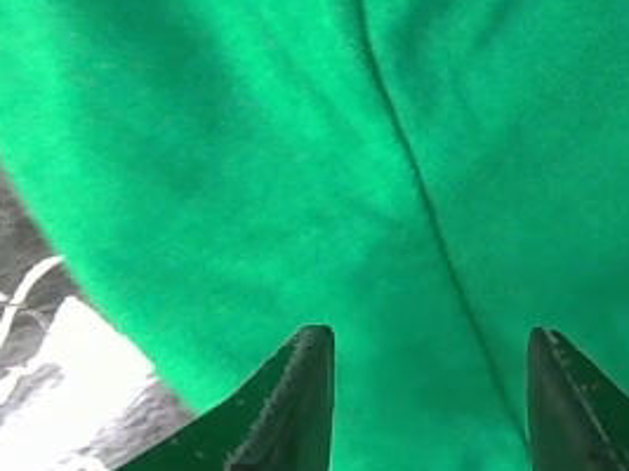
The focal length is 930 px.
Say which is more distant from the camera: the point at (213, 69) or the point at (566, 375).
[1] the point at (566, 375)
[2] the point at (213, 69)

[2] the point at (213, 69)

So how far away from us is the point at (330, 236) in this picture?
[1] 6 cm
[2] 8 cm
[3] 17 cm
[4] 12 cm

[3] 17 cm

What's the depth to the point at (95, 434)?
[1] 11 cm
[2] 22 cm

[2] 22 cm

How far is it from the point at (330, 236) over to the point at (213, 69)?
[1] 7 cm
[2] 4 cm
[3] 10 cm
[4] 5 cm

[2] 4 cm

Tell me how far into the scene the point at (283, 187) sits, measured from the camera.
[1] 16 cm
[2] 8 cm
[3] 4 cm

[1] 16 cm

